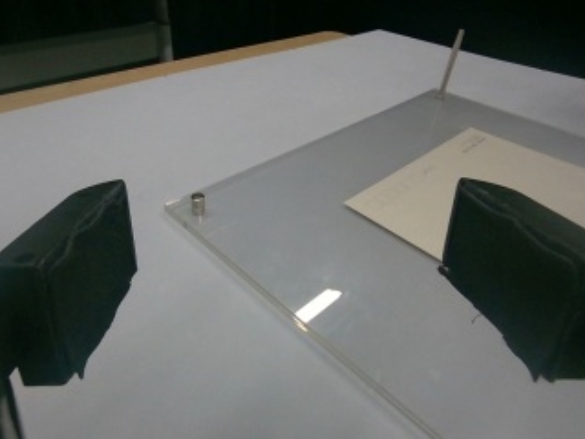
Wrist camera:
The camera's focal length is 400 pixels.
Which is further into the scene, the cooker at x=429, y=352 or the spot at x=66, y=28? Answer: I can't answer that: there isn't a cooker in the photo.
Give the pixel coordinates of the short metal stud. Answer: x=198, y=203
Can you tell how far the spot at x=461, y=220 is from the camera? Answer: 9.4 cm.
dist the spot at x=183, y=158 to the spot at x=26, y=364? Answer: 23.9 cm.
